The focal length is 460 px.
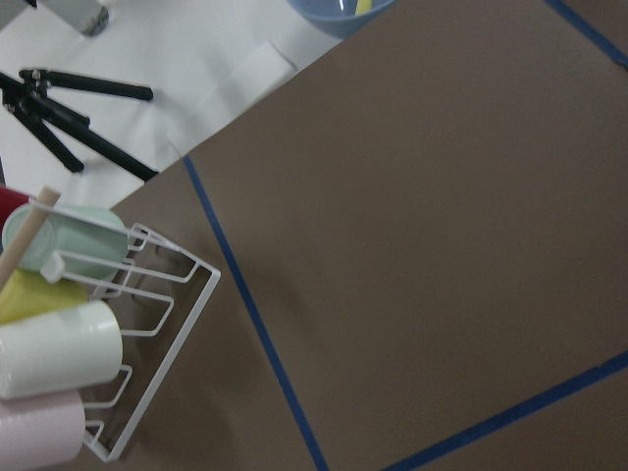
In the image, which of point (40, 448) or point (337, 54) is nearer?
point (40, 448)

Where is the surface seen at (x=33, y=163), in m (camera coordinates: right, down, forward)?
(-0.488, -0.130, 0.791)

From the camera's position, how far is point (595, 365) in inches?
13.21

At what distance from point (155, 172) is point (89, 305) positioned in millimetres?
299

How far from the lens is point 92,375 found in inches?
14.88

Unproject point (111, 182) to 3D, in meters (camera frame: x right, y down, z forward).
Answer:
(-0.314, -0.087, 0.705)

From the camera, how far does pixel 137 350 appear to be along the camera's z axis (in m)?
0.48

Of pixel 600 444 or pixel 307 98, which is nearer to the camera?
pixel 600 444

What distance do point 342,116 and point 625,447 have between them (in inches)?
14.27

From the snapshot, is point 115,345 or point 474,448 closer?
point 474,448

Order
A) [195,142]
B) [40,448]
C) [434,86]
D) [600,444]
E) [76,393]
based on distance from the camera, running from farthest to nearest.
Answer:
[195,142] > [434,86] > [76,393] > [40,448] > [600,444]

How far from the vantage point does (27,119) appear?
1.939 feet

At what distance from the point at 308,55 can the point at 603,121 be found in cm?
38.6

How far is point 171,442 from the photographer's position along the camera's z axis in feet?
1.47

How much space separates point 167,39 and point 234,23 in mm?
125

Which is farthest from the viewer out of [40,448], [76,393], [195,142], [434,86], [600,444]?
[195,142]

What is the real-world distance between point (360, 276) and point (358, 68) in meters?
0.22

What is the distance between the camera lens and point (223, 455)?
1.395 ft

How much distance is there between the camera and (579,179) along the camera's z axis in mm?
370

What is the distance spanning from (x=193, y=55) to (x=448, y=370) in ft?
1.96

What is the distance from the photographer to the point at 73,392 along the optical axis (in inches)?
15.18

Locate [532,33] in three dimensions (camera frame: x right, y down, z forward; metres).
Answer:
(0.198, -0.186, 0.414)

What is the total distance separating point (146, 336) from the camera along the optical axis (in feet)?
1.59
